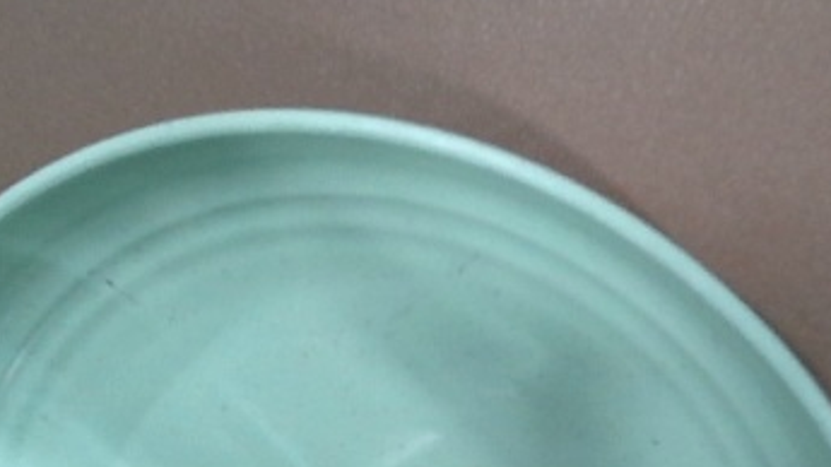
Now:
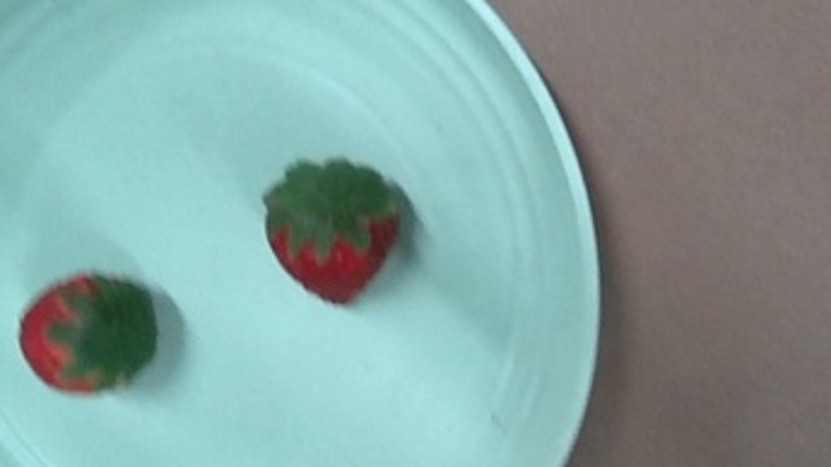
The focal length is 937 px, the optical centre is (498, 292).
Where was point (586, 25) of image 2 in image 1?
out of view
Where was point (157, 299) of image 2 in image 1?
out of view
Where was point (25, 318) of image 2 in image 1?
out of view
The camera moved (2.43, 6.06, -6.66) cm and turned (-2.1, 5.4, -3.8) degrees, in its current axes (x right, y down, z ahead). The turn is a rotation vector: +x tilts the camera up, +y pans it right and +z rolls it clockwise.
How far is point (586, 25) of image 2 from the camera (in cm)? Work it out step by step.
Match in image 1: out of view, so can't triangulate
Depth by eye ~ 22.4 cm
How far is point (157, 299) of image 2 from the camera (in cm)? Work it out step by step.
Match in image 1: out of view, so can't triangulate
Depth by eye ~ 24.8 cm
